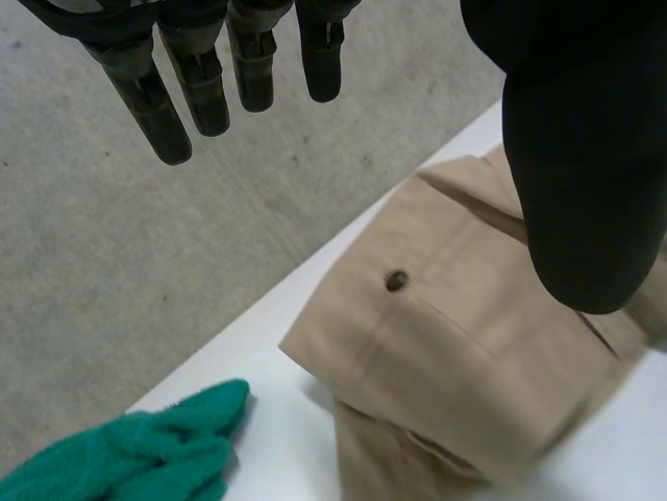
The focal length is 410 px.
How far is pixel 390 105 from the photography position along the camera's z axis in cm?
76.8

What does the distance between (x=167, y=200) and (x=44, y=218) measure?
0.164 m

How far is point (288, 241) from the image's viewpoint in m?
0.711

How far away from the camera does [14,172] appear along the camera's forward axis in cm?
54.9

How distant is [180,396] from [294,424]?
26.7 centimetres

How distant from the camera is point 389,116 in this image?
0.769 m

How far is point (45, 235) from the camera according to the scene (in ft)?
1.870

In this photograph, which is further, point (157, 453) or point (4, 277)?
point (4, 277)

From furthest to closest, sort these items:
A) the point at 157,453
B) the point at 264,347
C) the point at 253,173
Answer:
the point at 253,173 → the point at 264,347 → the point at 157,453

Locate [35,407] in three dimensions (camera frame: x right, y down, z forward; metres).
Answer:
(-0.429, 0.221, 0.583)

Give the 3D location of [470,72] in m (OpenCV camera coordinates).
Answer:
(0.279, -0.372, 0.833)

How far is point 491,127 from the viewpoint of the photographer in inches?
30.04

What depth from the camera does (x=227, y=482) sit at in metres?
0.319

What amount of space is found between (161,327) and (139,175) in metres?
0.235

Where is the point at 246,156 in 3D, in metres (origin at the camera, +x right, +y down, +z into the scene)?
(-0.145, -0.161, 0.672)

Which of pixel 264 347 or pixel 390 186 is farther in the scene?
pixel 390 186

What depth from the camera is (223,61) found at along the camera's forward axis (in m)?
0.643

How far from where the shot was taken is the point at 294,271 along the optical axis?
714 mm

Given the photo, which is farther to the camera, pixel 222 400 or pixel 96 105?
pixel 96 105

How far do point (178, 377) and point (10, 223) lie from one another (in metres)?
0.312

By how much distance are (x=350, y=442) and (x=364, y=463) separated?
21 millimetres

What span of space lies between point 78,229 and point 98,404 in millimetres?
265

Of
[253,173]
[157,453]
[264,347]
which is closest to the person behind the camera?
[157,453]
